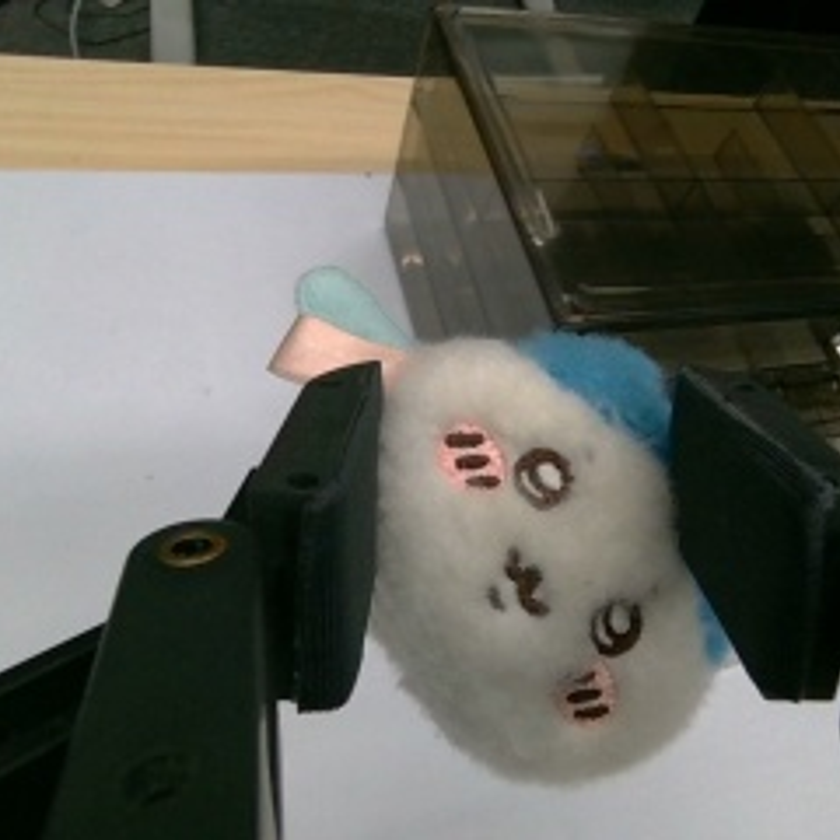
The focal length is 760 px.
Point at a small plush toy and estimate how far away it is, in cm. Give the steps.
Pixel: (544, 628)
Endpoints: (457, 342), (616, 772)
Span in the image = √((616 − 457)² + (772 − 342)²) = 458 px
Real span ≈ 5.4 cm
Distance = focal length × real span / span in the image = 760 × 5.4 / 458 = 9.0 cm
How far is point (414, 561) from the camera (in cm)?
8.2
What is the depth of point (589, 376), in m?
0.09
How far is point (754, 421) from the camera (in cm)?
8.2
